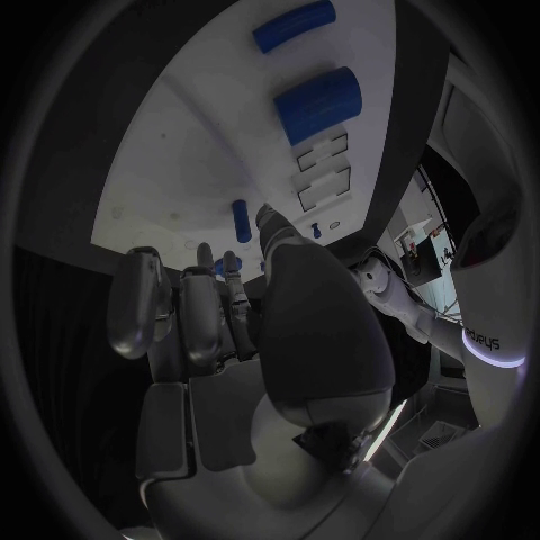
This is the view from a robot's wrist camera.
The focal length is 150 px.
Input: camera to point <388, 167> distance pls
Output: About 16.2 cm.
Input: camera to point <268, 99> distance pls
Output: About 8.7 cm.
Input: camera to point <209, 155> distance pls
Output: About 10.4 cm.
Input: camera to point <241, 258> distance pls
Output: About 29.9 cm.
